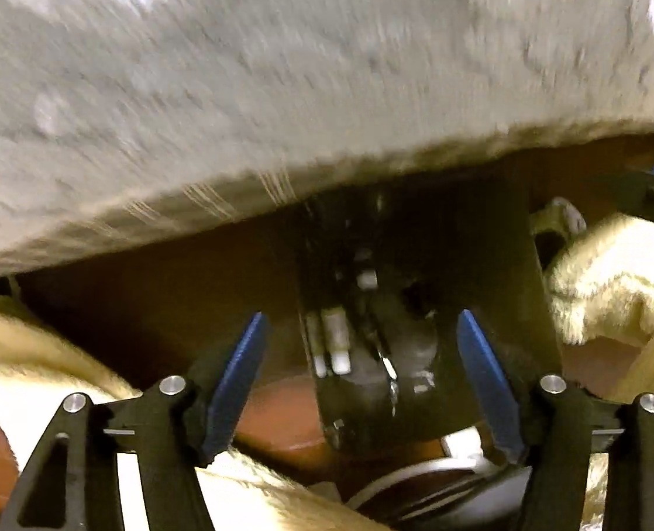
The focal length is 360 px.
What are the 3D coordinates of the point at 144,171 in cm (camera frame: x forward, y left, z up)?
(11.7, 6.7, 3.2)

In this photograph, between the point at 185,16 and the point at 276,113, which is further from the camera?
the point at 276,113

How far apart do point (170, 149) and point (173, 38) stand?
48 mm

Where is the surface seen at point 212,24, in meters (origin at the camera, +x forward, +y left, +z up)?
(0.068, 0.029, 0.055)

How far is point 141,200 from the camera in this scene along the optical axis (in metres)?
0.137

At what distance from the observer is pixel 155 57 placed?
7.2 cm

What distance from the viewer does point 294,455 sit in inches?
16.01

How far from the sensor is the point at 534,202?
0.487m

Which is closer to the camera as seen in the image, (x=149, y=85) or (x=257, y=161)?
(x=149, y=85)

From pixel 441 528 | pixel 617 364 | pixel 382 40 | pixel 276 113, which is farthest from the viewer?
pixel 617 364

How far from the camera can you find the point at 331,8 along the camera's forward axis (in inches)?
2.88

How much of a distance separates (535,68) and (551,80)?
0.053 ft

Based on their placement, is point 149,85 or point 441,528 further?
point 441,528

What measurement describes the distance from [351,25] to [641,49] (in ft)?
0.458

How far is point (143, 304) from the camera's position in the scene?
419 mm

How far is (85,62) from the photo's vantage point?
2.45 inches

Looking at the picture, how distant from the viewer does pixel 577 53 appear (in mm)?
100

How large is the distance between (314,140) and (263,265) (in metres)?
0.299

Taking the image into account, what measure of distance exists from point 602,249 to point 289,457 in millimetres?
435

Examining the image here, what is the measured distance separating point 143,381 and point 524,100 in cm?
50.1

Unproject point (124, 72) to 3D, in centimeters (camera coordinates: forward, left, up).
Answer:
(7.1, 5.3, 4.6)

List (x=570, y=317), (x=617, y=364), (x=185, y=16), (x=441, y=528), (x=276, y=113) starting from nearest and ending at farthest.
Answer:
(x=185, y=16) < (x=276, y=113) < (x=441, y=528) < (x=570, y=317) < (x=617, y=364)

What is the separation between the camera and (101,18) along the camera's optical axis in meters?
0.054
